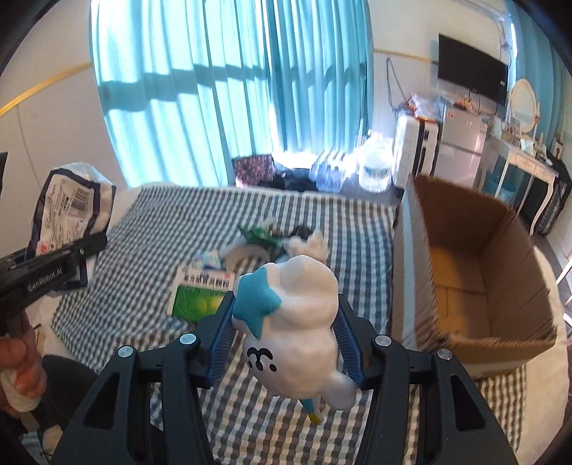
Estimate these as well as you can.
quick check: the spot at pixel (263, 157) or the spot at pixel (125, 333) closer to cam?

spot at pixel (125, 333)

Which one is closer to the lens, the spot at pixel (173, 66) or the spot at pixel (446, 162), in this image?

spot at pixel (173, 66)

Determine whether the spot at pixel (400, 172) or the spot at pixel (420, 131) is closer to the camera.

spot at pixel (420, 131)

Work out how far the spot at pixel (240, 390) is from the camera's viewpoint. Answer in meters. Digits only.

0.245

